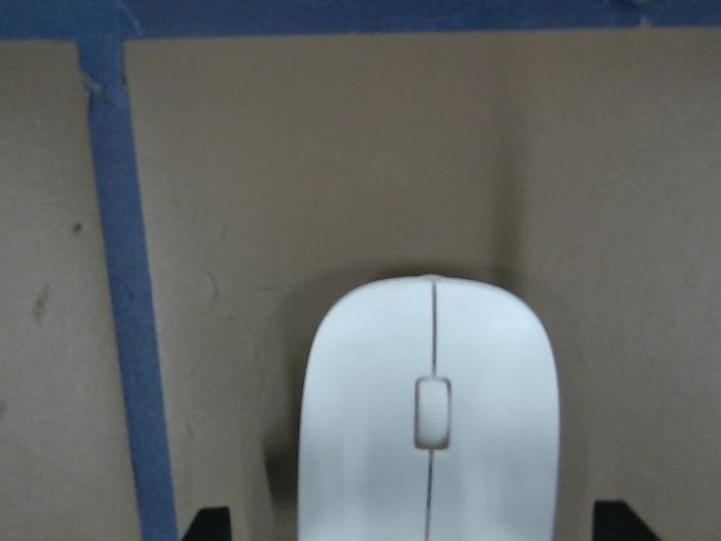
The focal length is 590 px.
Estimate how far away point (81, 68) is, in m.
0.132
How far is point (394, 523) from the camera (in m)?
0.136
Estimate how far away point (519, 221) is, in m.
0.140
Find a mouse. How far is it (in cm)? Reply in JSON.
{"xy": [428, 425], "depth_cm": 13.2}
